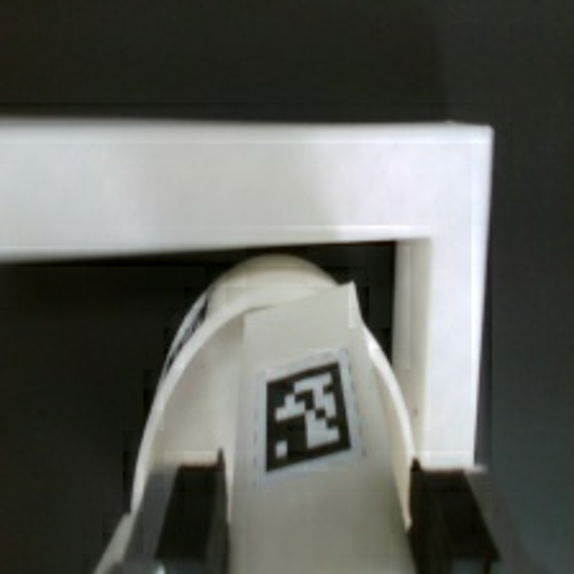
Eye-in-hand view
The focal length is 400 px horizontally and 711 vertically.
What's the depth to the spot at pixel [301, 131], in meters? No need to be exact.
It's about 0.13 meters away.
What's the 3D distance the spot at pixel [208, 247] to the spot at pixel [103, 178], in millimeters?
About 32 millimeters apart.
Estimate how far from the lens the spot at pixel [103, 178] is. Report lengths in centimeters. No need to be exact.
The camera is 12 centimeters from the spot at pixel [103, 178].
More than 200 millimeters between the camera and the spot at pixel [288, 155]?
no
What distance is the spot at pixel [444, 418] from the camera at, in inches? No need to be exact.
It's roughly 6 inches from the lens.
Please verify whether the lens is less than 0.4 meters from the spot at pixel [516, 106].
yes
